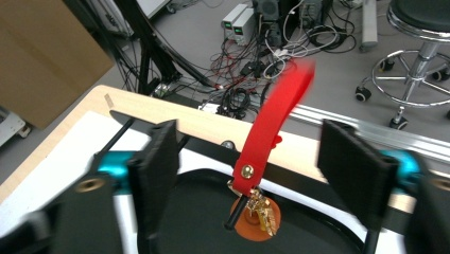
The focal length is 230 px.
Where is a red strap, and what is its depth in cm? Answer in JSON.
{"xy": [294, 80], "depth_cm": 15.4}
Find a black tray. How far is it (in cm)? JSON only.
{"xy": [311, 234], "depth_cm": 27.2}
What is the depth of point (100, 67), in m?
1.810
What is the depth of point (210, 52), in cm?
165.3
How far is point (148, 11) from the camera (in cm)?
189.0
